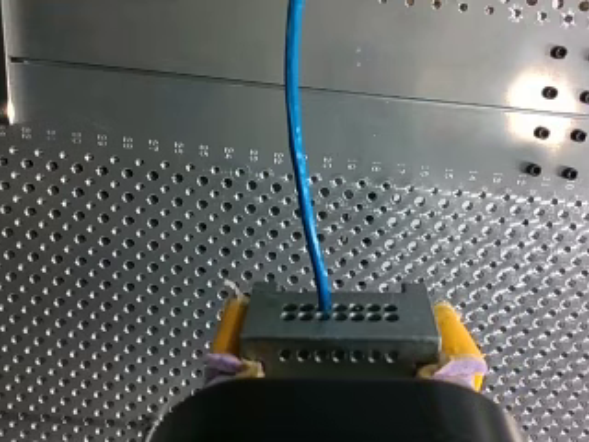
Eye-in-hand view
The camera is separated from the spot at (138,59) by forty-four centimetres.
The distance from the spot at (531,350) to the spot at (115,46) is forty-three centimetres.
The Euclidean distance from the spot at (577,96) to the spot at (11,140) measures forty-five centimetres.
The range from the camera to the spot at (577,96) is forty-two centimetres.
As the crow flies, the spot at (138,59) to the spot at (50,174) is twelve centimetres.
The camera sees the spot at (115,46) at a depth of forty-three centimetres.
